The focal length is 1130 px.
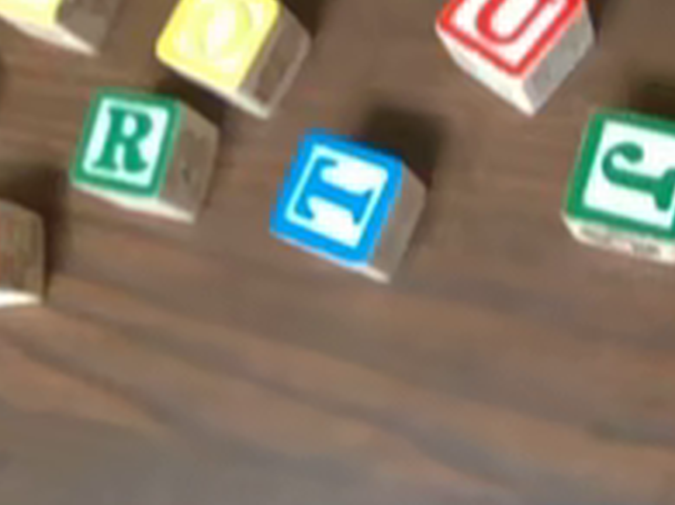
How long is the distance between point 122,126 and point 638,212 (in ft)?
0.486

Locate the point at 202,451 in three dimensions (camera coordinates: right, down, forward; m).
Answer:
(-0.040, 0.059, 0.334)

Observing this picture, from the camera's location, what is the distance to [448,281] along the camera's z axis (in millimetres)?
321

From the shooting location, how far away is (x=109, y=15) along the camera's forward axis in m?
0.367

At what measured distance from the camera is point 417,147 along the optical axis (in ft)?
1.085

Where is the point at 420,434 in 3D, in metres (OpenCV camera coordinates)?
(0.023, 0.050, 0.315)

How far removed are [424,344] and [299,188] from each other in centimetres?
5.7

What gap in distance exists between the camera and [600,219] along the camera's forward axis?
0.280m

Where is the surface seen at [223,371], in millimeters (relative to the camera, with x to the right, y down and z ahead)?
(-34, 35, 337)

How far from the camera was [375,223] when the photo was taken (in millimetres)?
298

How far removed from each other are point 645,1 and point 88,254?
0.611 ft

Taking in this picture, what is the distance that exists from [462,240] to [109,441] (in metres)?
0.123

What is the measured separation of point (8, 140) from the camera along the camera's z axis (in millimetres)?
375

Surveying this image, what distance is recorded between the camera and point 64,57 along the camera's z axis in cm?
37.4

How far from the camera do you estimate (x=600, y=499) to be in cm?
29.8

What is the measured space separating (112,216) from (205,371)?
6.0 centimetres

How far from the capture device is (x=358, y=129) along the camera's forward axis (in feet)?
1.107

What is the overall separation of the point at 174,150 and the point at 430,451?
112 mm
